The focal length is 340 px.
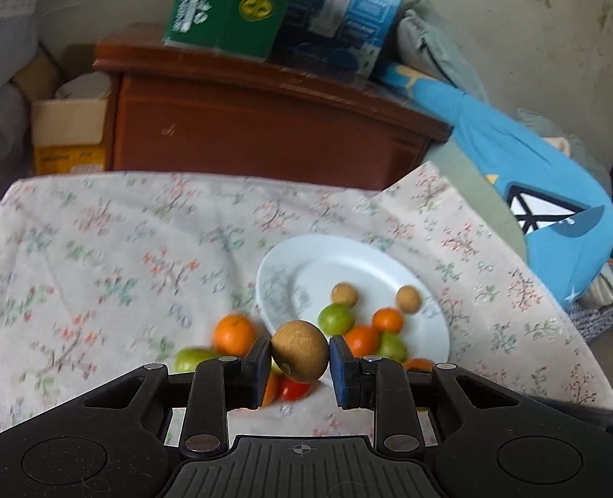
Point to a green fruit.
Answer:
(191,358)

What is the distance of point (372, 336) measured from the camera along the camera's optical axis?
10.51 inches

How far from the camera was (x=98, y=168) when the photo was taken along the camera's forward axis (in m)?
0.465

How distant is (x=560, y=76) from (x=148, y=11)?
1402mm

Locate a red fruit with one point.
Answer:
[294,389]

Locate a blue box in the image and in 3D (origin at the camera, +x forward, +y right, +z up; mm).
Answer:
(348, 7), at (500, 76, 438)

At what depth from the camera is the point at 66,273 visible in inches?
9.55

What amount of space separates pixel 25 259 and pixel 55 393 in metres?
0.139

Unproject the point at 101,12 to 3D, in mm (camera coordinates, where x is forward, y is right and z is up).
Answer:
(488, -428, 504)

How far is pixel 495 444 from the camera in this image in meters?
0.051

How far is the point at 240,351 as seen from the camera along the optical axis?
0.781ft

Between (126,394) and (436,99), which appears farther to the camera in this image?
(436,99)

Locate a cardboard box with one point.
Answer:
(68,134)

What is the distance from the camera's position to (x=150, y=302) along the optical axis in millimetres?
259

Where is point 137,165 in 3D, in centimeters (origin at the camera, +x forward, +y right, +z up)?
(36.4, -20.1, 10.2)

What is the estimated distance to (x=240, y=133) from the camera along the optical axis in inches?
15.32

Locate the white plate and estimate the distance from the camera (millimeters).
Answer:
(311,262), 360 millimeters

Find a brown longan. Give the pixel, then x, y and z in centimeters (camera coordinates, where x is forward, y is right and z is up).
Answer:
[301, 351], at (14.3, -0.2, -4.4)

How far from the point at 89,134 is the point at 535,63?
132.8 centimetres

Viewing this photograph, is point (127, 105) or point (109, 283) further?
point (127, 105)

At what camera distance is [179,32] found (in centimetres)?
27.7

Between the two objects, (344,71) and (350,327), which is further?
(344,71)

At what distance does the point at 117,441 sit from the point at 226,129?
1.233 feet
